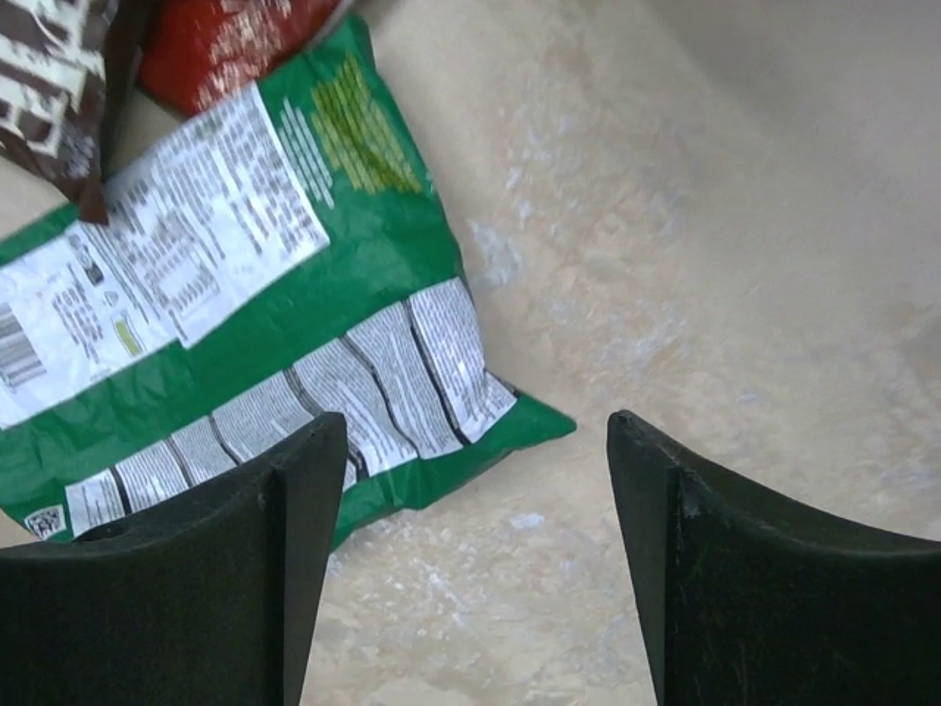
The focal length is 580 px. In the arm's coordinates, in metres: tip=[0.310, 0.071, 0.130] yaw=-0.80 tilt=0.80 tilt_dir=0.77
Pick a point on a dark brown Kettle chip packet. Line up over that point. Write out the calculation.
Dark brown Kettle chip packet: at (69, 52)
Spot straight below the gripper: (477, 387)
Offset right in the image ≈ -0.154 m
Offset up in the image ≈ 0.127 m
Image right, in the arm's axes = (cos(yaw), sin(yaw)) = (cos(-0.80), sin(-0.80)) = (0.697, -0.717)
Image up, in the arm's axes = (-sin(yaw), cos(yaw)) = (0.717, 0.697)
Move = offset right * image right + offset up * image up = -0.154 * (0.697, -0.717) + 0.127 * (0.717, 0.697) = (-0.016, 0.199) m
Goal = tip + move = (0.310, 0.071) + (-0.016, 0.199) = (0.294, 0.270) m
Length of the move = sqrt((-0.016)^2 + 0.199^2) = 0.200 m
Lined up already (within 0.02 m)? 0.200 >= 0.02, so no
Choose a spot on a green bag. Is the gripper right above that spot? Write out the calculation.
Green bag: at (269, 283)
Spot straight below the gripper: (477, 387)
Offset right in the image ≈ -0.081 m
Offset up in the image ≈ 0.040 m
Image right, in the arm's axes = (cos(yaw), sin(yaw)) = (cos(-0.80), sin(-0.80)) = (0.697, -0.717)
Image up, in the arm's axes = (-sin(yaw), cos(yaw)) = (0.717, 0.697)
Move = offset right * image right + offset up * image up = -0.081 * (0.697, -0.717) + 0.040 * (0.717, 0.697) = (-0.028, 0.086) m
Goal = tip + move = (0.310, 0.071) + (-0.028, 0.086) = (0.282, 0.157) m
Length of the move = sqrt((-0.028)^2 + 0.086^2) = 0.090 m
Lined up (within 0.02 m)? 0.090 >= 0.02, so no
